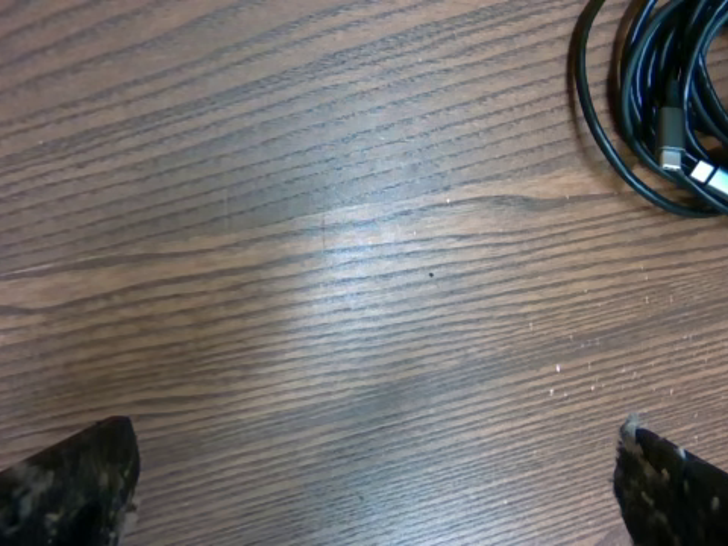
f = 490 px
- Find the depth of the coil at [724, 114].
- approximately 199 millimeters
- From this vantage point, how far off is point [470, 128]?
- approximately 204 millimeters
- From the viewpoint of this shot, is point [185, 178] under 400 millimeters away? (yes/no)
- yes
- For this photo, is point [237, 326] or point [715, 322] closer to the camera?
- point [237, 326]
- distance from camera to point [382, 217]?
- approximately 199 millimeters
- camera to point [590, 501] distance pls
- approximately 215 millimeters
